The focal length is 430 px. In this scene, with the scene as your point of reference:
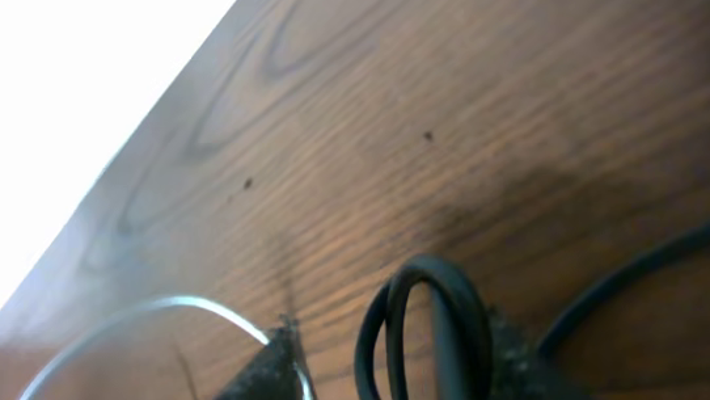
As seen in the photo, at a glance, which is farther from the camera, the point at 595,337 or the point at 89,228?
the point at 89,228

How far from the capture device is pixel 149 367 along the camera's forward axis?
268 mm

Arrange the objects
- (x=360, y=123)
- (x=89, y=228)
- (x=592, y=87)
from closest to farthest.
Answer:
1. (x=592, y=87)
2. (x=360, y=123)
3. (x=89, y=228)

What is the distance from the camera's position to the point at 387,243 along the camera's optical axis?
0.539 feet

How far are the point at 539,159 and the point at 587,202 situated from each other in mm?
21

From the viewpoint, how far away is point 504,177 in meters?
0.14

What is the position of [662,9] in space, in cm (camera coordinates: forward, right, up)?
(11.8, 8.9, 5.5)

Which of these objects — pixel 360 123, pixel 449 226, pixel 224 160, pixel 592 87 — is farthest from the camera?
pixel 224 160

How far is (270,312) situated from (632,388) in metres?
0.15

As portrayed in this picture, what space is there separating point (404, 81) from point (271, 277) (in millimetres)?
111

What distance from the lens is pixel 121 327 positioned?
0.32m

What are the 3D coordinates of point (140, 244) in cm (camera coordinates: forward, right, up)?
(33.9, -16.7, -3.5)

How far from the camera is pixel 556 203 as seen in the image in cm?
12.3

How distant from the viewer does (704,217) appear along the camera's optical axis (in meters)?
0.10

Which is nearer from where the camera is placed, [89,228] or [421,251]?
[421,251]

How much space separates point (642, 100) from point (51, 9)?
1.238ft

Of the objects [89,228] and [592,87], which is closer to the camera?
[592,87]

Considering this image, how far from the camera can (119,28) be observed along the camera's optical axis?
33.8 cm

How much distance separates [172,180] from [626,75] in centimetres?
30.7

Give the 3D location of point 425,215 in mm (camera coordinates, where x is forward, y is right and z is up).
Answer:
(156, 26, -6)

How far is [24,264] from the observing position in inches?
22.12

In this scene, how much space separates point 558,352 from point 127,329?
298 mm

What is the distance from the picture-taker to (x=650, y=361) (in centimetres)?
9.6
